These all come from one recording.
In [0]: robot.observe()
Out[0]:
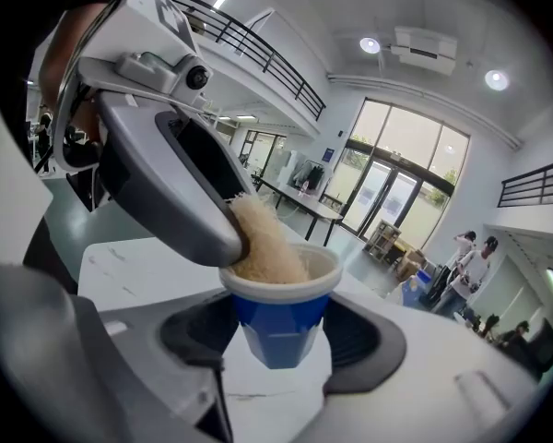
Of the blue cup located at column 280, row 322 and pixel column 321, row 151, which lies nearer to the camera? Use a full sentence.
For the blue cup located at column 280, row 322 versus pixel column 321, row 151, closer to the camera is the blue cup located at column 280, row 322.

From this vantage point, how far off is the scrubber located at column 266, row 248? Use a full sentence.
The scrubber located at column 266, row 248 has a depth from the camera of 0.2 ft.

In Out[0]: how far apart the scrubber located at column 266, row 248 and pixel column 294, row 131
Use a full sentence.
The 3D distance between the scrubber located at column 266, row 248 and pixel column 294, row 131 comes to 17.5 ft.

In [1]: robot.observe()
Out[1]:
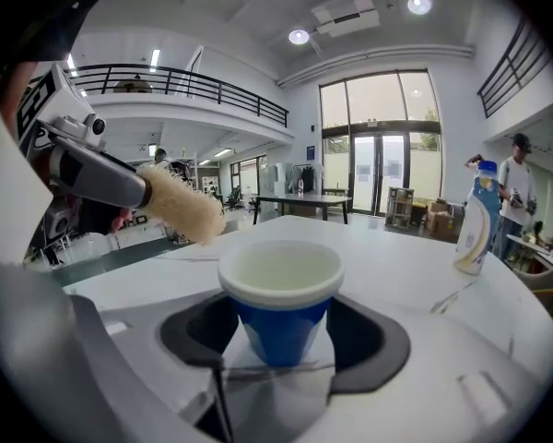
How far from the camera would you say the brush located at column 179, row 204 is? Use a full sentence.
The brush located at column 179, row 204 lies at roughly 0.3 ft from the camera.

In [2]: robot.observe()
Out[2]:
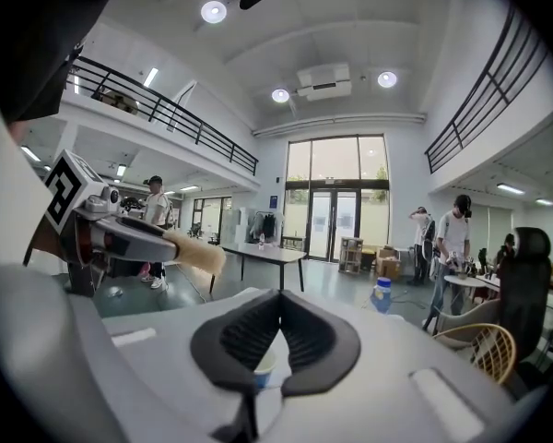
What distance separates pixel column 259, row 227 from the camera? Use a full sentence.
The camera is separated from pixel column 259, row 227 by 13.8 ft.

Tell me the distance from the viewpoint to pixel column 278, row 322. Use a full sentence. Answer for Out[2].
Seen from the camera, pixel column 278, row 322 lies at a depth of 0.3 ft.

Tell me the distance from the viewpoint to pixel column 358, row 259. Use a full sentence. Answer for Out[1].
Pixel column 358, row 259 sits 0.7 ft from the camera.

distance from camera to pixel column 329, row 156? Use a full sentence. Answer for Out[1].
The z-distance from the camera to pixel column 329, row 156 is 12.3 ft.

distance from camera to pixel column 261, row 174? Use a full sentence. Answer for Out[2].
Seen from the camera, pixel column 261, row 174 lies at a depth of 15.8 ft.

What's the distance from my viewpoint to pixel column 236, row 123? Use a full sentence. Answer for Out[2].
Along the camera's viewing axis, pixel column 236, row 123 is 12.8 ft out.

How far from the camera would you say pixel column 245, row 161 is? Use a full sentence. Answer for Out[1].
Pixel column 245, row 161 appears at a camera distance of 17.3 ft.

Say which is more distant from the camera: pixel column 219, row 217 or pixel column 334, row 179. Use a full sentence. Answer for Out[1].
Seen from the camera, of pixel column 219, row 217 and pixel column 334, row 179 the further one is pixel column 334, row 179.

